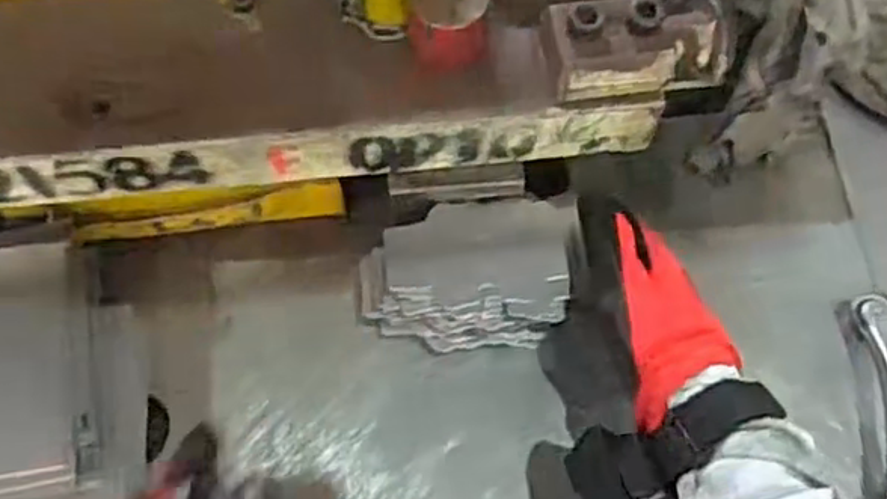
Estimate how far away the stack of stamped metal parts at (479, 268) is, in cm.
51.5
